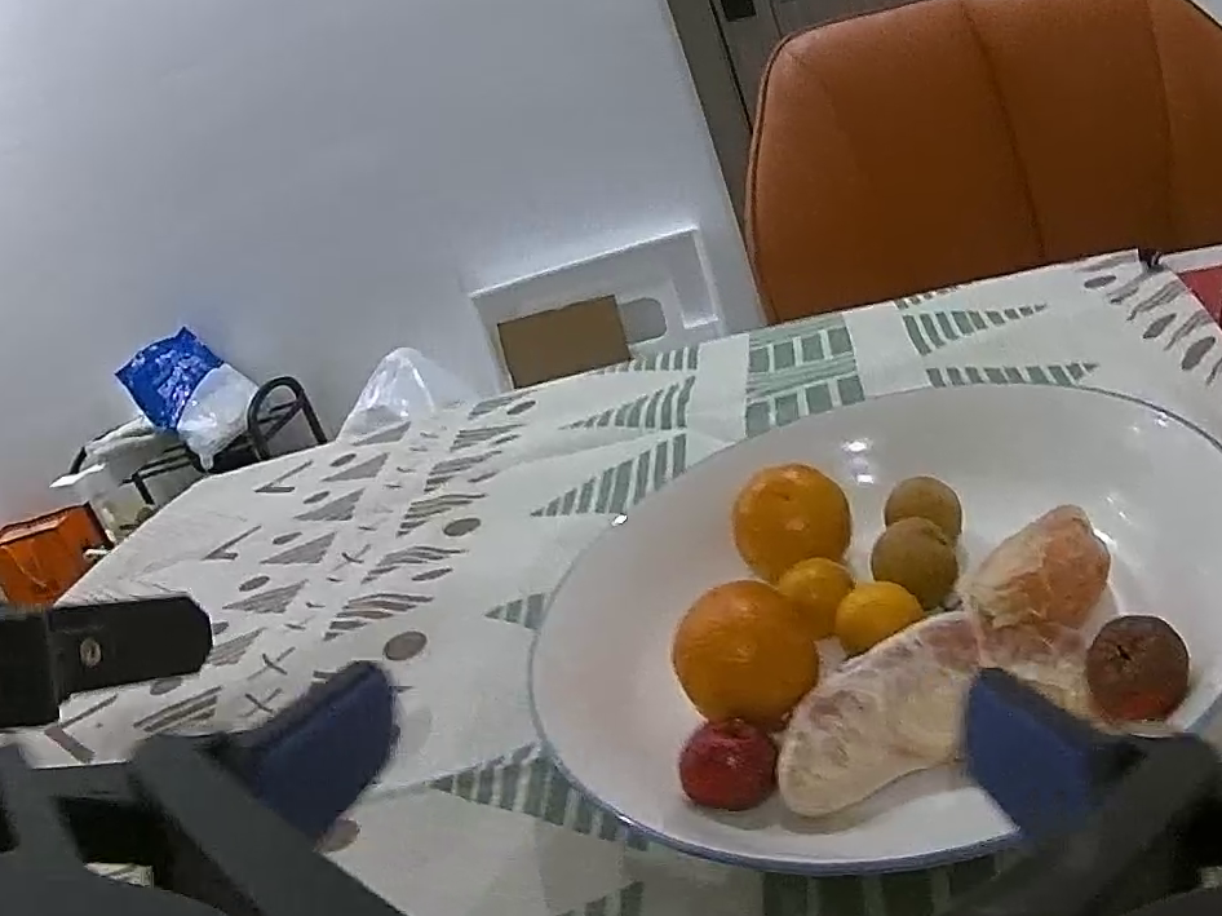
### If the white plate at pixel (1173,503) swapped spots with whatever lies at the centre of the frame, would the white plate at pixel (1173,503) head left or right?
Left

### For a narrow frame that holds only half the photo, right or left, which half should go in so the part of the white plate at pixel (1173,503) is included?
Right

